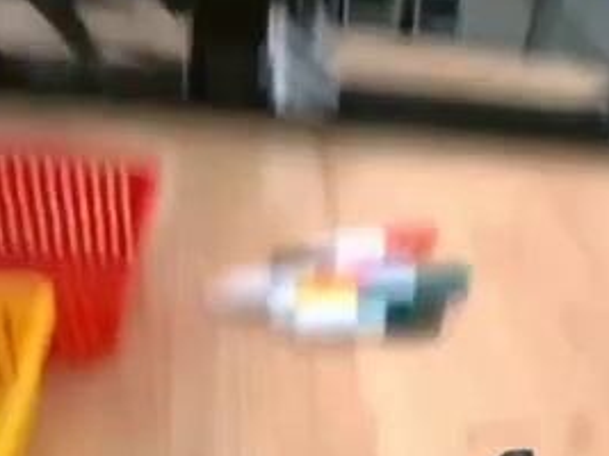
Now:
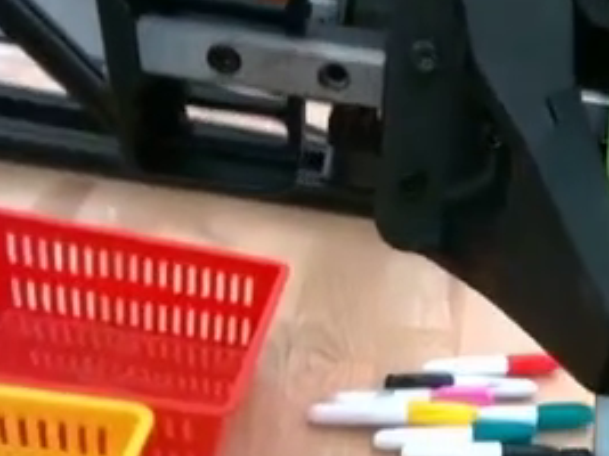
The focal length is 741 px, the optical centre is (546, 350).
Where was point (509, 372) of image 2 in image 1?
[387, 250]
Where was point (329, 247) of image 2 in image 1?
[199, 151]
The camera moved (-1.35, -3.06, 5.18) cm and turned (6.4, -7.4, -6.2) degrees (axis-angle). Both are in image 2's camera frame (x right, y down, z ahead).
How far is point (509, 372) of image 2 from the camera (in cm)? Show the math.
Same point in image 1: (387, 250)
Lens distortion: small
Without the rotation = (387, 250) rotated by (-6.4, 7.4, 6.2) degrees = (493, 323)
Disparity in y = 323 - 372 = -49 px
Pixels from centre = 323 - 350 = -27 px
Depth = (focal length × move down - pixels from centre × move ahead) / disparity = (741 × (-3.06) - (-27) × 5.18) / (-49) = (-2267.46 - (-139.86)) / (-49) = -2127.6 / (-49) = 43.4 cm
